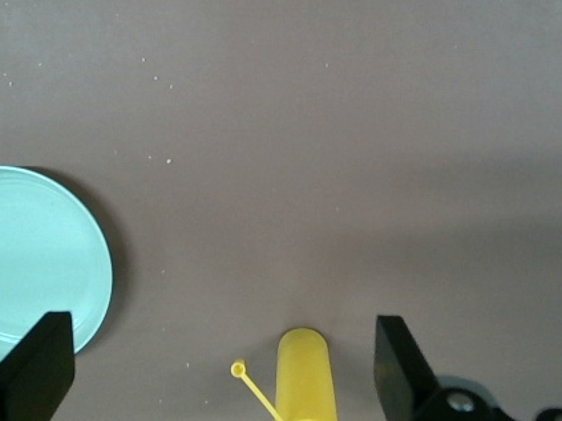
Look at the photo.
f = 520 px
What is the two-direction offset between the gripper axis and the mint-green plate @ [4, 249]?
Left by 23.6 cm / down by 8.4 cm

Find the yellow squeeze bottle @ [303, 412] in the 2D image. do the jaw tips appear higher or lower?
Higher

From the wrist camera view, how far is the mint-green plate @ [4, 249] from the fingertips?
41.0 cm

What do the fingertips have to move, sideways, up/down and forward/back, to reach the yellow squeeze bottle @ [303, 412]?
Right by 4.1 cm / down by 16.0 cm / forward by 18.7 cm

